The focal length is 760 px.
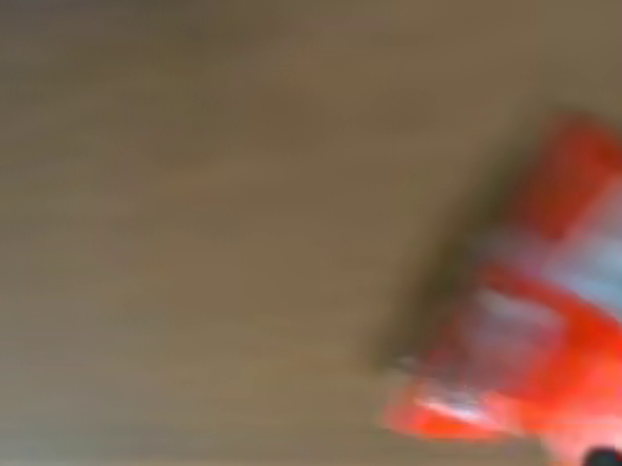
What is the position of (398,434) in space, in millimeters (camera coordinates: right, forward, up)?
(30, 270, -70)

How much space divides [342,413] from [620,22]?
16.0cm

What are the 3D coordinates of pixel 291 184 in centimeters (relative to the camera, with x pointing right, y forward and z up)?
(-0.8, 27.5, 1.8)

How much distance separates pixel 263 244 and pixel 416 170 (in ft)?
0.204

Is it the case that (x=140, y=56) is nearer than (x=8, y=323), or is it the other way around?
(x=140, y=56)

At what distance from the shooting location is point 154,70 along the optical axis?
0.946ft

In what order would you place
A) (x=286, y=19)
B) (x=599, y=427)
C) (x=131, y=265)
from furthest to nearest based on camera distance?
(x=131, y=265)
(x=286, y=19)
(x=599, y=427)

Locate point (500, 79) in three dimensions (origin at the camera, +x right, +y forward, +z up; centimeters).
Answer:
(6.1, 25.3, 5.1)

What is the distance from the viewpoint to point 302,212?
0.275 metres

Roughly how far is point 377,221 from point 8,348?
6.72 inches

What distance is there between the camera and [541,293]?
0.786 ft

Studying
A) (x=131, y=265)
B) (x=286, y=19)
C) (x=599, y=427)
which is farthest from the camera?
(x=131, y=265)

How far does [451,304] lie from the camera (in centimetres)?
26.1

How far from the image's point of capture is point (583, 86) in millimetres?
246

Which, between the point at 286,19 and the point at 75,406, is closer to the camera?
the point at 286,19

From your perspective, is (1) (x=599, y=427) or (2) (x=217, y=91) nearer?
(1) (x=599, y=427)

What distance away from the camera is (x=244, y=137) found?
280mm

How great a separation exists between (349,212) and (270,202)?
0.030 m

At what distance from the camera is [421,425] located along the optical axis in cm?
26.7

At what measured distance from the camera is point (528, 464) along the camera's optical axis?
0.848 feet

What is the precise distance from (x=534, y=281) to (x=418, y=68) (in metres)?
0.080

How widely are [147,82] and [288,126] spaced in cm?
6.2

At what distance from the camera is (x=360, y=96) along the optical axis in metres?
0.266
